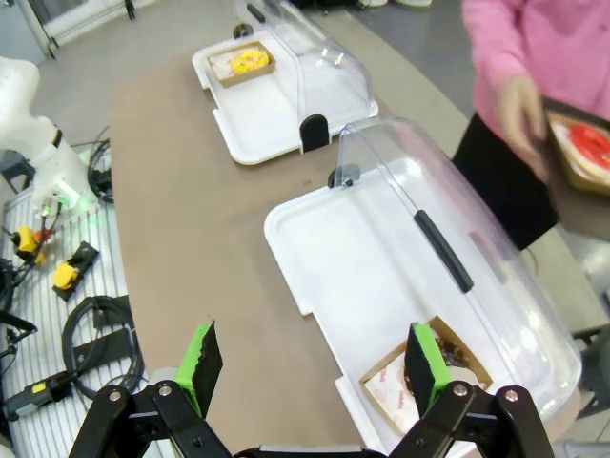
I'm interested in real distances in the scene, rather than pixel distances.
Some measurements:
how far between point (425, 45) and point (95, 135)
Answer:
2.494 meters.
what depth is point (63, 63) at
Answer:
2.663 meters.
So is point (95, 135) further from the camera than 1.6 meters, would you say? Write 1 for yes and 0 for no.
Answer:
1
